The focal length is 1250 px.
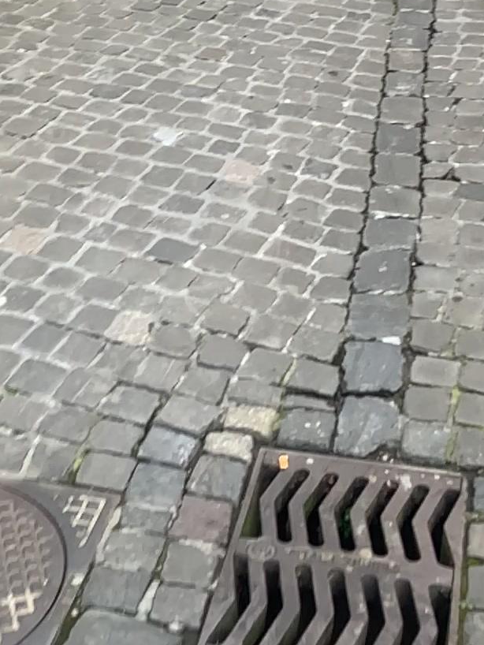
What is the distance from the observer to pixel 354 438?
2.43 m

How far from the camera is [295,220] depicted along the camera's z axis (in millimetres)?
3097

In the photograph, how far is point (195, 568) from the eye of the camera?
216cm

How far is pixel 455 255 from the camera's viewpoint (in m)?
2.95

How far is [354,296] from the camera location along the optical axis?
2831mm

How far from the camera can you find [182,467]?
93.5 inches

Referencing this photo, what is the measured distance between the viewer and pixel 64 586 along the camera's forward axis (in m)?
2.13

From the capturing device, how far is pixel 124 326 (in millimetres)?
2731

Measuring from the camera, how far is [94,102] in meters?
3.61

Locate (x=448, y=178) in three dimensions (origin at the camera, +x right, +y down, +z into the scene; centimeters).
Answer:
(54, -37, 325)
